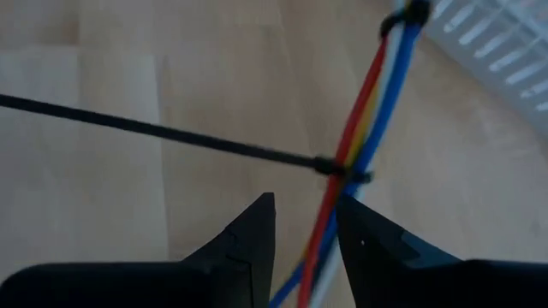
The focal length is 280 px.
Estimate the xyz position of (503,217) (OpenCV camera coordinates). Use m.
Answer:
(0.156, 0.043, 0.188)

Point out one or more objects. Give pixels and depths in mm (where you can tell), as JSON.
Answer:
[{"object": "ziptie", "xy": [154, 129], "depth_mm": 159}, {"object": "cables", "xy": [367, 146]}]

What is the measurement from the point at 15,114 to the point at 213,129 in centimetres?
10.4

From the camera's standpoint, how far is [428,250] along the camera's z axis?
0.061 m

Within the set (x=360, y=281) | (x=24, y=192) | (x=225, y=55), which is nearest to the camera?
(x=360, y=281)

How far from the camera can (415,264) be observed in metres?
0.054

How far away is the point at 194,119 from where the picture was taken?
0.166m

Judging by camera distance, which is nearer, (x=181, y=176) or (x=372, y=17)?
(x=181, y=176)

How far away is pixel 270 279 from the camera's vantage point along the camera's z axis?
0.088 meters

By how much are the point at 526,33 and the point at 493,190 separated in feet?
0.338

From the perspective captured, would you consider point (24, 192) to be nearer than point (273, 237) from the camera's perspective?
No

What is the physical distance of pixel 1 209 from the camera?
0.139 meters

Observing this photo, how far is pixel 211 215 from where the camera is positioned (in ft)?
0.516

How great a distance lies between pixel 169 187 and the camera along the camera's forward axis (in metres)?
0.156

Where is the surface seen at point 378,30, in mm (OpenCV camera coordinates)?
(78, -95, 211)

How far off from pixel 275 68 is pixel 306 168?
0.236 feet

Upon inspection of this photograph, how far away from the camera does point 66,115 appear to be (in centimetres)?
15.2

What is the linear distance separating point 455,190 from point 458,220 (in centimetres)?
2.0
